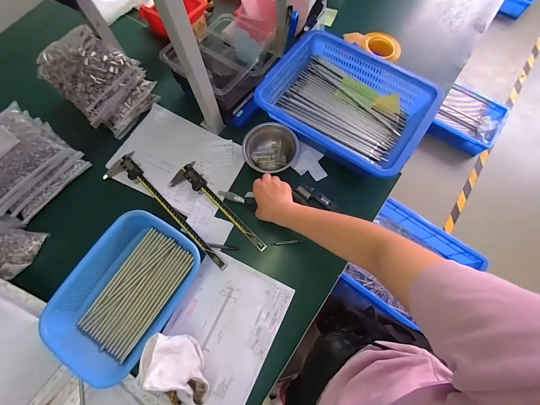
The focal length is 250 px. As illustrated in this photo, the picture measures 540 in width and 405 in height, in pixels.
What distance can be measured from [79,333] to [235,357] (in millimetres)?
308

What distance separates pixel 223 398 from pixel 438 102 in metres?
0.728

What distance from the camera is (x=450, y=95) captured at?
137.2cm

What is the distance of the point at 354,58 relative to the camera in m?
0.607

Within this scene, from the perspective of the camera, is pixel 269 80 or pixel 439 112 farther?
pixel 439 112

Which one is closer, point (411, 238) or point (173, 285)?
point (173, 285)

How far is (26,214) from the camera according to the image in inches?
22.64

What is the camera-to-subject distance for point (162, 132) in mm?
660

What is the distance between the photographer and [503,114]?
125.0 cm

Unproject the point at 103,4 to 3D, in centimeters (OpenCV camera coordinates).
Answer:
(-48.6, -58.0, 74.4)

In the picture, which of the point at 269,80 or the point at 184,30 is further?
the point at 269,80

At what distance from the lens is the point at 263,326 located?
20.27 inches

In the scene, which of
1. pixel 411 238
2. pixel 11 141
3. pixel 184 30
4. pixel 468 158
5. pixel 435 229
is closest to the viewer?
pixel 184 30

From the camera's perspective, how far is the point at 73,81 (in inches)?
21.36

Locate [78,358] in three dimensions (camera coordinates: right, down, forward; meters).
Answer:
(-0.347, 0.283, 0.460)

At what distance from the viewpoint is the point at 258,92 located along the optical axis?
1.821 ft

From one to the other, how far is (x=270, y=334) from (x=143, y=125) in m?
0.589

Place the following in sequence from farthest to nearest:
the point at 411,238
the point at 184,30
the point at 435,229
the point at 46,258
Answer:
the point at 411,238, the point at 435,229, the point at 46,258, the point at 184,30

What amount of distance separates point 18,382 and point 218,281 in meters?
0.442

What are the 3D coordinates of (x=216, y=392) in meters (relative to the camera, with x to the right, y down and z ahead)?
(-0.101, 0.362, 0.485)

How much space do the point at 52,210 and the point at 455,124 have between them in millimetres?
1705

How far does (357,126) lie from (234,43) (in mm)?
409

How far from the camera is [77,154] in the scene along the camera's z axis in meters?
0.593
